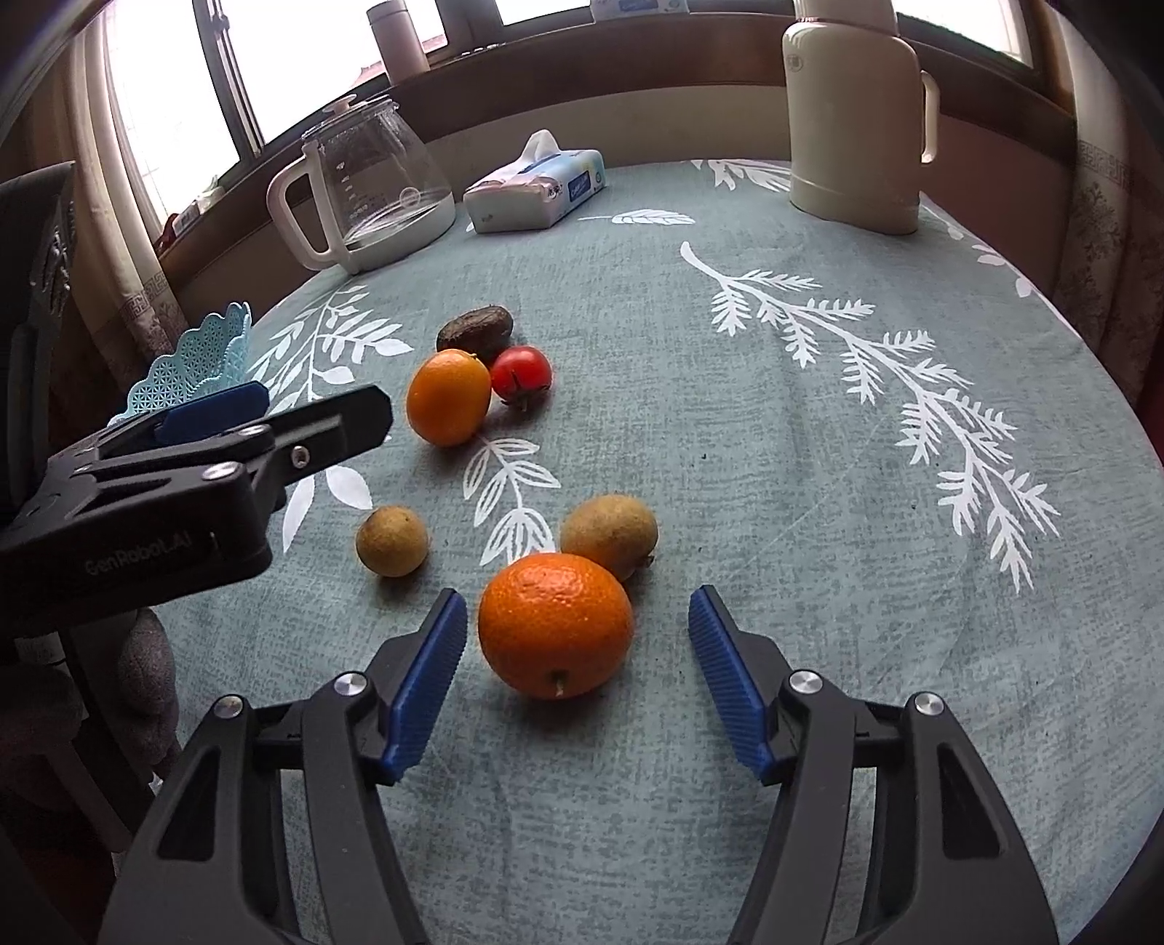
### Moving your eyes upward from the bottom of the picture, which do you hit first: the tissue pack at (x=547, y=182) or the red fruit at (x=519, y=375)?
the red fruit

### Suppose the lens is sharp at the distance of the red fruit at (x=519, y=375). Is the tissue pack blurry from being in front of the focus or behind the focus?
behind the focus

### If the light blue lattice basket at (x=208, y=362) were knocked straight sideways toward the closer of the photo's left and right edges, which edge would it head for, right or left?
left

